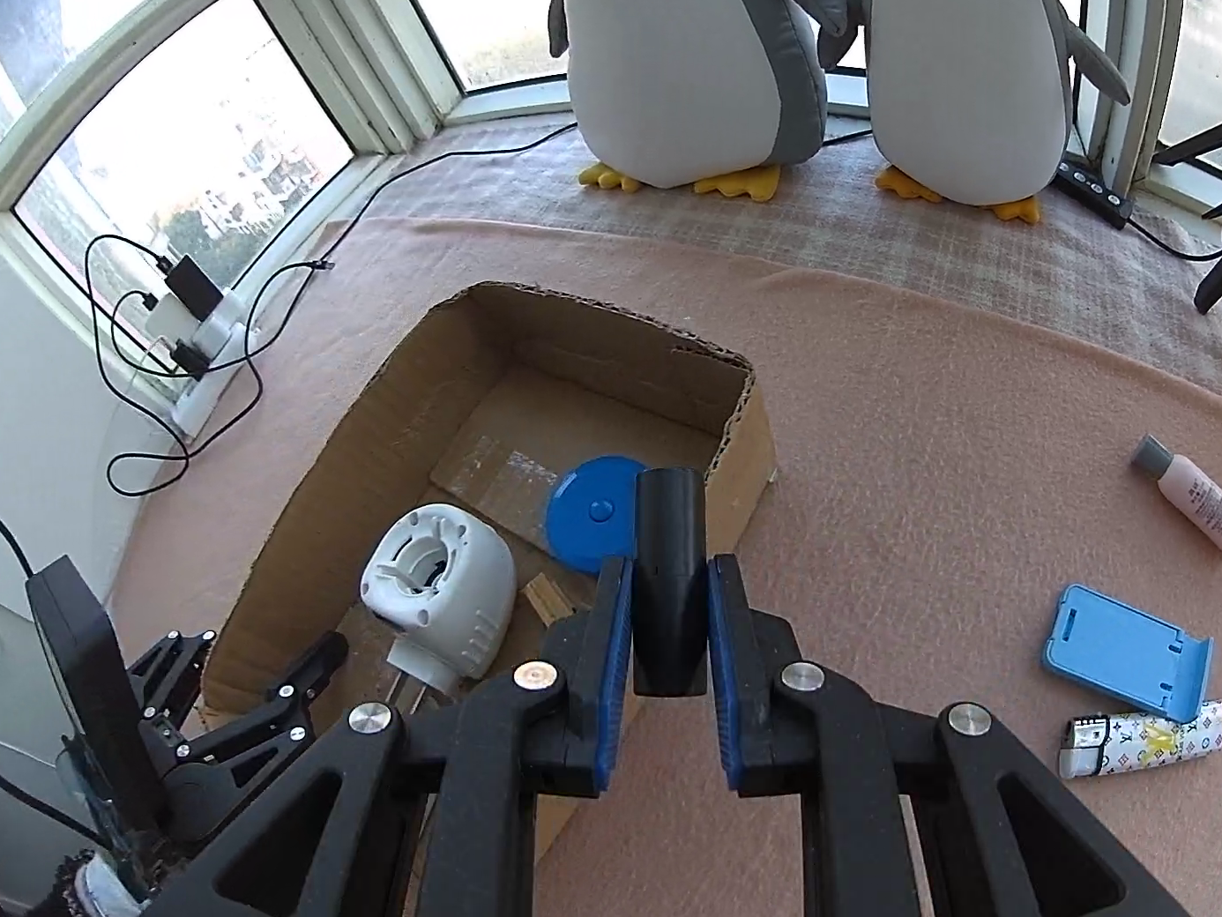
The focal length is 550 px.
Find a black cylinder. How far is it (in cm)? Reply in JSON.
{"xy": [667, 580], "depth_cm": 11.6}
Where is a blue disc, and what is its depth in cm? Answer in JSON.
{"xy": [589, 520], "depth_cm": 20.9}
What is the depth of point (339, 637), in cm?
22.5
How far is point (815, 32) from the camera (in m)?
0.264
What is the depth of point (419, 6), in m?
0.430
